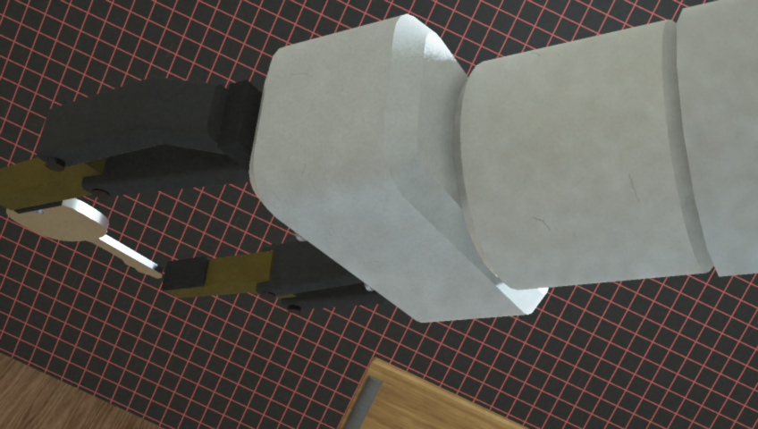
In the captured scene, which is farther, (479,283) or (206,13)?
(206,13)

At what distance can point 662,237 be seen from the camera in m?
0.170

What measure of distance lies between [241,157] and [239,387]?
254.0 cm

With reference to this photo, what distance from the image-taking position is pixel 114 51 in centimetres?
248.7

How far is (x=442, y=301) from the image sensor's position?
0.226 metres

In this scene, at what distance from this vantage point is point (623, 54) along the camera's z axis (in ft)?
0.567

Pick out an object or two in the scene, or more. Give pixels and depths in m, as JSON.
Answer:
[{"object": "key", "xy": [80, 228], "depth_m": 0.258}]

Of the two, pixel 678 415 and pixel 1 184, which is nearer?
pixel 1 184

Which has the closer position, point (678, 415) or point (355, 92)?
point (355, 92)

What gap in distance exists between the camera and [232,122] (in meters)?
0.191

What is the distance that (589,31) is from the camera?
2.402 metres

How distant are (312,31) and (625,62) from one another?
2.338m

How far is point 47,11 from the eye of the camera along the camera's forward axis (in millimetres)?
2478

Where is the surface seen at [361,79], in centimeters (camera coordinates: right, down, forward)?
(-0.4, -2.8, 17.8)

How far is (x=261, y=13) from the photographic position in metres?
2.445

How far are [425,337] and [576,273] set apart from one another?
242.4 cm

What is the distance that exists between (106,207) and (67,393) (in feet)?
1.916

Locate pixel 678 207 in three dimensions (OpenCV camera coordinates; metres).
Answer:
(0.057, -0.001, 0.164)
